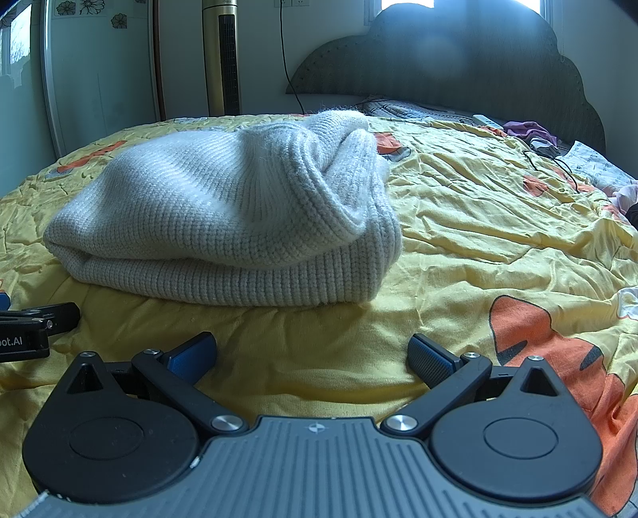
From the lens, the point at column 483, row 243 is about 9 inches away.
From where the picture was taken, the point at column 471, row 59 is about 43 inches away.
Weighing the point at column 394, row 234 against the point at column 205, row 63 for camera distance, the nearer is the point at column 394, row 234.
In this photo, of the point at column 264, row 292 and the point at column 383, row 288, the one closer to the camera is the point at column 264, row 292.
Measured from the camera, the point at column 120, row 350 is 5 inches away.
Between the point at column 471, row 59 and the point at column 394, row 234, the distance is 64 inches.
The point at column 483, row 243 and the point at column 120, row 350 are 11 inches apart.
